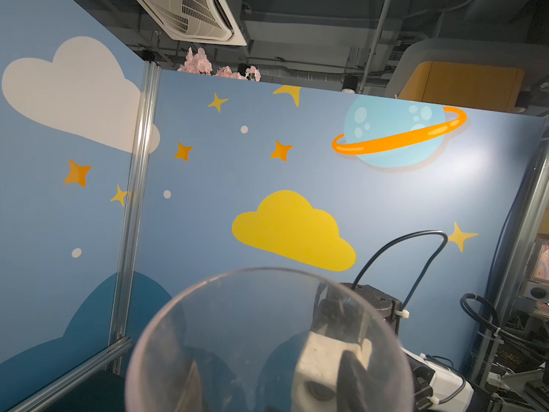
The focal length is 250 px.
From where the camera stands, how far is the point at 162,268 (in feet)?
2.524

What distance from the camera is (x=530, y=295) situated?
0.573 metres

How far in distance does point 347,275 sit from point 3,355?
32.23 inches

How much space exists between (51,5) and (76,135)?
0.222 meters

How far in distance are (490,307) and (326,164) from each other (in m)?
0.499

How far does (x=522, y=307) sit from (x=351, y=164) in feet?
1.650

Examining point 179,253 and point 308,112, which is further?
point 179,253

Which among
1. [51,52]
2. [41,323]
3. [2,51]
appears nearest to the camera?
[2,51]

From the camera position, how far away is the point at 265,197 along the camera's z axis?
712mm

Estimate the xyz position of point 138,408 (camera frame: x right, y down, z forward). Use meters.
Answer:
(-0.042, 0.059, 0.070)

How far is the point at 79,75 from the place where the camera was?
1.813 ft

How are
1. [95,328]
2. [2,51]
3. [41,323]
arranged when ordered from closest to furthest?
[2,51] → [41,323] → [95,328]

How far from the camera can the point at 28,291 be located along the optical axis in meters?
0.511

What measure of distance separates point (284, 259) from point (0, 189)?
62.7 centimetres

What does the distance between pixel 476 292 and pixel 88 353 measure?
110.1cm

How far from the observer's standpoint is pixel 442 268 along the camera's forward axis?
635 millimetres

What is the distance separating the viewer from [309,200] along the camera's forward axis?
0.692m

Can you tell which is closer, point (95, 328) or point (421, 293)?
point (421, 293)

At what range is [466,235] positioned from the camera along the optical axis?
2.056 ft

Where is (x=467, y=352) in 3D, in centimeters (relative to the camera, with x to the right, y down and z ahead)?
(49.5, 35.2, 62.2)

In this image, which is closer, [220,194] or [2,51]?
[2,51]

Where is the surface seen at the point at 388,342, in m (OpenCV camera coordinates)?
(0.039, 0.044, 0.082)

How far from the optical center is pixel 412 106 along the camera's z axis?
2.129ft
